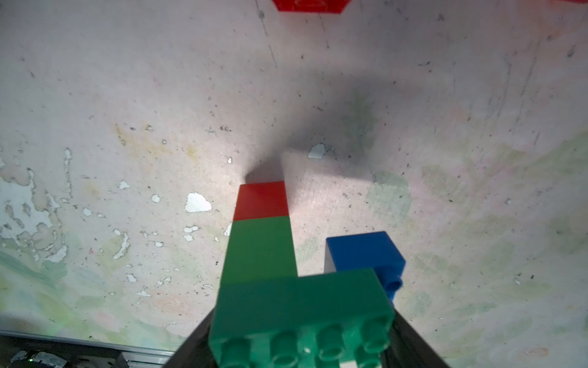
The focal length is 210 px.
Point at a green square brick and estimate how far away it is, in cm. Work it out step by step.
Pixel: (317, 321)
Endpoints: (213, 318), (393, 318)
Size in the image = 393 - 213 = 180 px
Actual size ≈ 5.7 cm
Depth = focal length × actual size / size in the image = 210 × 5.7 / 180 = 6.7 cm
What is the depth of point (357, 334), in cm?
6.7
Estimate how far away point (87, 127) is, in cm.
13.6
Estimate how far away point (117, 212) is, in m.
0.170
